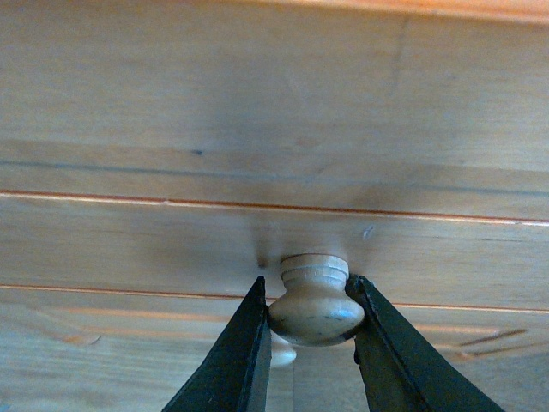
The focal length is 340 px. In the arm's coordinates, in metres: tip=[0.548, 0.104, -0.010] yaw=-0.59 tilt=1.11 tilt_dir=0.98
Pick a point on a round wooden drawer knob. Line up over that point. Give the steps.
Round wooden drawer knob: at (315, 300)
Going straight down, the gripper lands at: (301, 286)
Error right in the image ≈ 0.001 m
Error up in the image ≈ -0.011 m
Image right, in the arm's axes = (cos(yaw), sin(yaw)) = (cos(-0.59), sin(-0.59)) = (0.831, -0.556)
Image up, in the arm's axes = (-sin(yaw), cos(yaw)) = (0.556, 0.831)
Move = error right * image right + error up * image up = 0.001 * (0.831, -0.556) + (-0.011) * (0.556, 0.831) = (-0.005, -0.010) m
New position = tip + move = (0.548, 0.104) + (-0.005, -0.010) = (0.543, 0.094) m
Length of the move = sqrt((-0.005)^2 + (-0.010)^2) = 0.011 m
Lined up before moving (within 0.02 m)? 0.011 < 0.02, so yes
